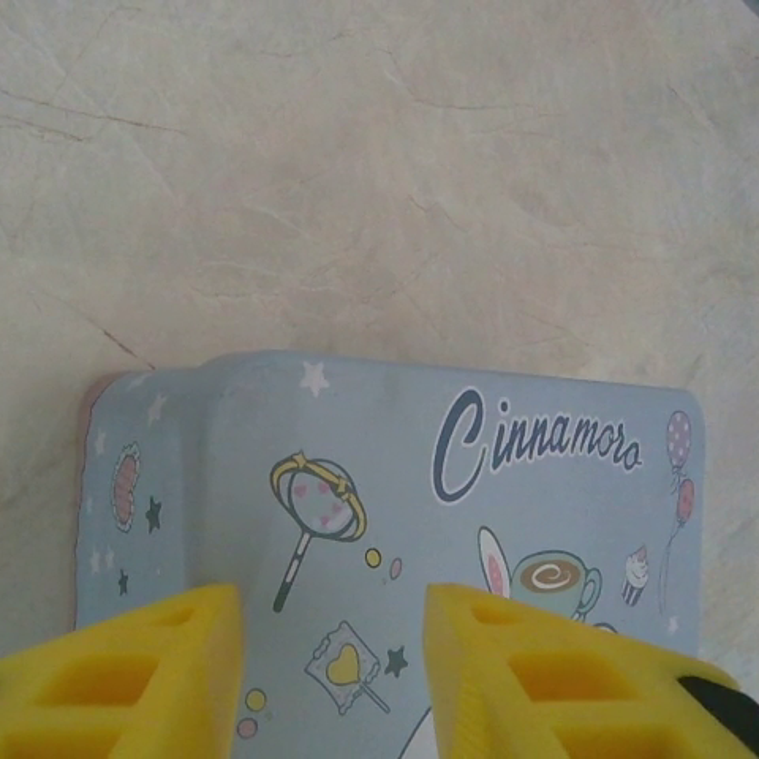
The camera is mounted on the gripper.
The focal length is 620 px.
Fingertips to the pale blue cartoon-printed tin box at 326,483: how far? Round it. 0.02 meters
